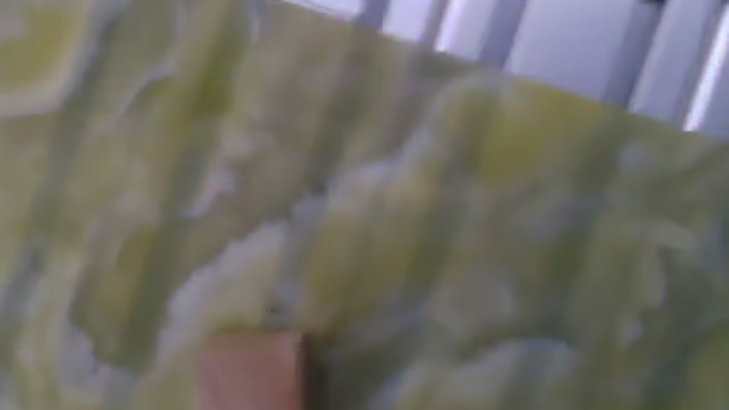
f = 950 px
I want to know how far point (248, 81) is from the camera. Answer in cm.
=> 28.0cm
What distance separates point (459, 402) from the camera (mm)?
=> 278mm
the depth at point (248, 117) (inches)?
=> 11.0in
